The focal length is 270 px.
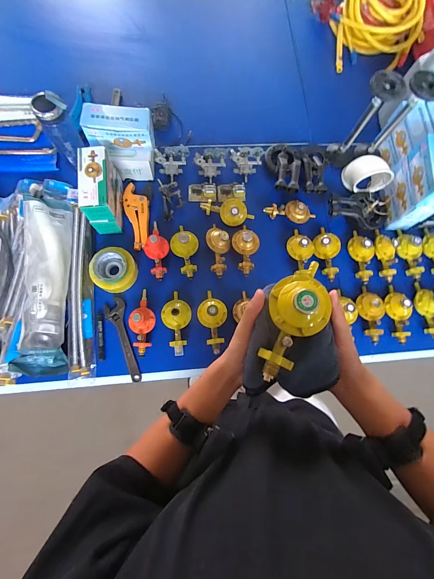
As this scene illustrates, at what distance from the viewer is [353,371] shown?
0.388 m

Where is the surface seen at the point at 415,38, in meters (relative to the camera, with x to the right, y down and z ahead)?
(0.810, -1.022, 1.093)

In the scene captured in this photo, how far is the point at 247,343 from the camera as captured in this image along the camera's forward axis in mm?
378

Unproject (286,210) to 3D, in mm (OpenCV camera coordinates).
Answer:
(224, -256, 871)

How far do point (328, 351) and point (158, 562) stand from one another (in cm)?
28.5

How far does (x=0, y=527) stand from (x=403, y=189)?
8.778 feet

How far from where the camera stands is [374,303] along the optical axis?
0.795 metres

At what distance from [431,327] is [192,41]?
1525mm

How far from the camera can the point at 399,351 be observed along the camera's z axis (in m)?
0.809

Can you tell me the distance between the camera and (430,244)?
880mm

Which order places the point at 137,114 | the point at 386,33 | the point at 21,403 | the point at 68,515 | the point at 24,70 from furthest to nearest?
the point at 21,403 → the point at 24,70 → the point at 386,33 → the point at 137,114 → the point at 68,515

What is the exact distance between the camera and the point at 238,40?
4.015 feet

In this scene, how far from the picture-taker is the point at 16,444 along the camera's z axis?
1757mm

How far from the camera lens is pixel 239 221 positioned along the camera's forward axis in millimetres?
866

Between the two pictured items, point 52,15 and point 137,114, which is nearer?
point 137,114

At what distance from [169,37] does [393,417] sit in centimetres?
162.3

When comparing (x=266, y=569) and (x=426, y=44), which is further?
(x=426, y=44)

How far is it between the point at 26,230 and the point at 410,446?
3.230 feet

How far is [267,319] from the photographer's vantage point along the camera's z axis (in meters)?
0.371

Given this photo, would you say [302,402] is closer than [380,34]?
Yes

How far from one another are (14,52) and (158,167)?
3.043ft

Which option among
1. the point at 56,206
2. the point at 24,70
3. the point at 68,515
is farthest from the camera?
the point at 24,70

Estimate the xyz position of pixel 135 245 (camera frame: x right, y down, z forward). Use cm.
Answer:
(-25.1, -13.5, 83.0)
